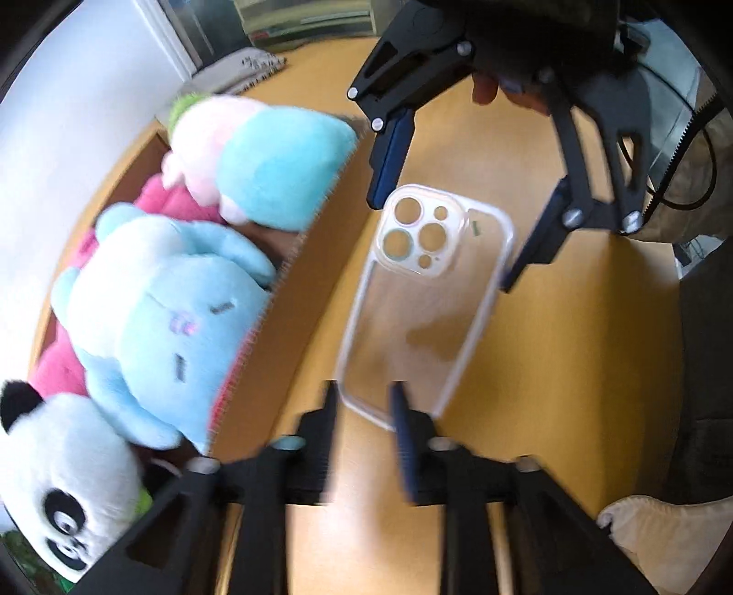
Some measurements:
Input: What is the depth value of pixel 493,324, in cm?
Output: 20.2
Input: Camera-to-pixel 496,136 range, in cm?
Output: 26.6
Input: How long would a straight line from pixel 585,237 to pixel 496,136 be, in cm?
Output: 16.4
